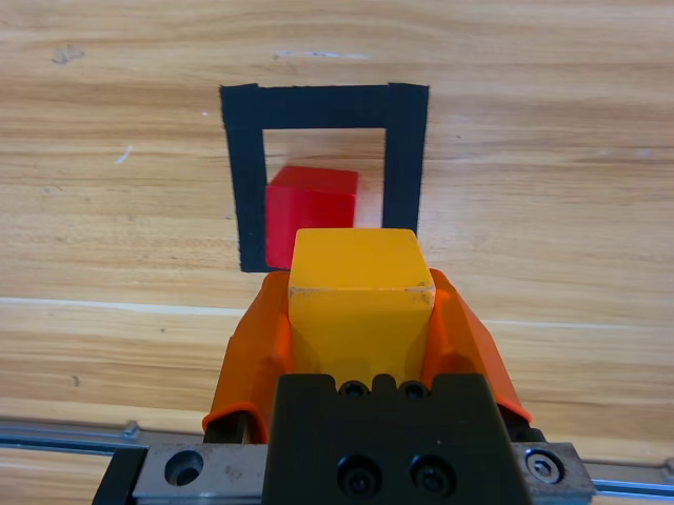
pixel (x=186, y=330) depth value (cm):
27.1
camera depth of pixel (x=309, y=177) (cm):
19.8
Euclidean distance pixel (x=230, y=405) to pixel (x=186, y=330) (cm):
19.6
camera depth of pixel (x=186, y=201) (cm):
23.1
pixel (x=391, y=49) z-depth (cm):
18.9
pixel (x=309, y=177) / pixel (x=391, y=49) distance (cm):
6.9
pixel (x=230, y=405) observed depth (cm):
9.1
